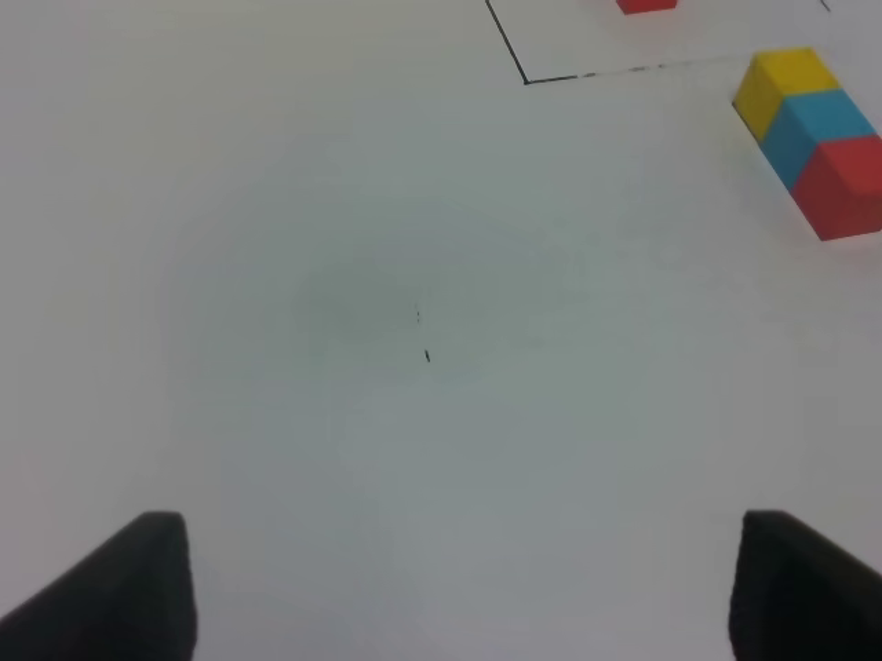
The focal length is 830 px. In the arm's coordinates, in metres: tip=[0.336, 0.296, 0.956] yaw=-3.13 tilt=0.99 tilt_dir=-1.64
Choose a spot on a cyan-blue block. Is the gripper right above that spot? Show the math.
Cyan-blue block: pixel (816, 117)
Spot straight below the gripper: below the image
Offset right in the image ~ 0.226 m
Offset up in the image ~ 0.313 m
Image right, in the arm's axes = (cos(yaw), sin(yaw)) = (cos(-3.13), sin(-3.13)) = (-1.000, -0.012)
Image up, in the arm's axes = (-sin(yaw), cos(yaw)) = (0.012, -1.000)
Move = offset right * image right + offset up * image up = 0.226 * (-1.000, -0.012) + 0.313 * (0.012, -1.000) = (-0.222, -0.316) m
Target = tip + move = (0.336, 0.296) + (-0.222, -0.316) = (0.114, -0.020) m
Distance to move = sqrt((-0.222)**2 + (-0.316)**2) = 0.386 m
Lined up (within 0.02 m)? 0.386 >= 0.02, so no
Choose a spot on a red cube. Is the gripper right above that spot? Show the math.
Red cube: pixel (837, 192)
Spot straight below the gripper: below the image
Offset right in the image ~ 0.229 m
Offset up in the image ~ 0.266 m
Image right, in the arm's axes = (cos(yaw), sin(yaw)) = (cos(-3.13), sin(-3.13)) = (-1.000, -0.012)
Image up, in the arm's axes = (-sin(yaw), cos(yaw)) = (0.012, -1.000)
Move = offset right * image right + offset up * image up = 0.229 * (-1.000, -0.012) + 0.266 * (0.012, -1.000) = (-0.226, -0.269) m
Target = tip + move = (0.336, 0.296) + (-0.226, -0.269) = (0.110, 0.027) m
Distance to move = sqrt((-0.226)**2 + (-0.269)**2) = 0.351 m
Lined up (within 0.02 m)? 0.351 >= 0.02, so no
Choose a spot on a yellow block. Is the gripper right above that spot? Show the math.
Yellow block: pixel (779, 75)
Spot straight below the gripper: below the image
Offset right in the image ~ 0.214 m
Offset up in the image ~ 0.351 m
Image right, in the arm's axes = (cos(yaw), sin(yaw)) = (cos(-3.13), sin(-3.13)) = (-1.000, -0.012)
Image up, in the arm's axes = (-sin(yaw), cos(yaw)) = (0.012, -1.000)
Move = offset right * image right + offset up * image up = 0.214 * (-1.000, -0.012) + 0.351 * (0.012, -1.000) = (-0.210, -0.354) m
Target = tip + move = (0.336, 0.296) + (-0.210, -0.354) = (0.126, -0.058) m
Distance to move = sqrt((-0.210)**2 + (-0.354)**2) = 0.412 m
Lined up (within 0.02 m)? 0.412 >= 0.02, so no
